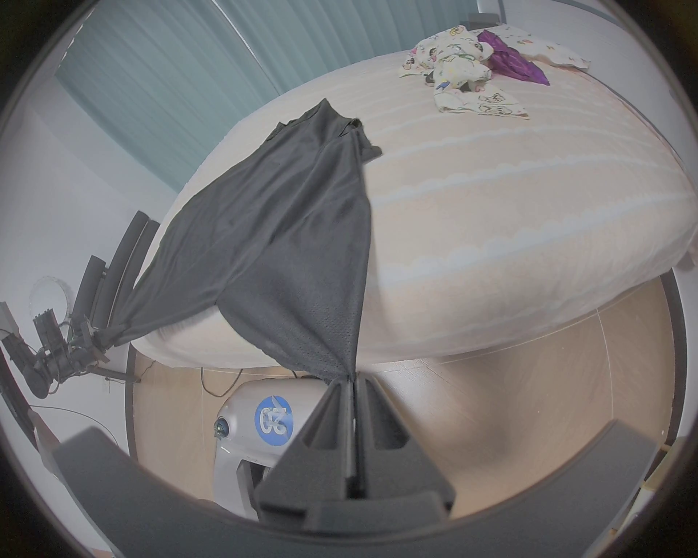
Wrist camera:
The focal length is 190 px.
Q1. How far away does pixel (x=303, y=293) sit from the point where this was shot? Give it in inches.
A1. Roughly 5.9 inches.

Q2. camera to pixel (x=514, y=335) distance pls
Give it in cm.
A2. Its depth is about 17.2 centimetres.

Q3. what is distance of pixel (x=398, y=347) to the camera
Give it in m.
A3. Around 0.174 metres.

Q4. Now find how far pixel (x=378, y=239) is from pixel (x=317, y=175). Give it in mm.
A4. That's roughly 109 millimetres.

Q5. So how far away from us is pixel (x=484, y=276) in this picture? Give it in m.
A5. About 0.122 metres from the camera.

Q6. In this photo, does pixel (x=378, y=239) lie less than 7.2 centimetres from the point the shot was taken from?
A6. No

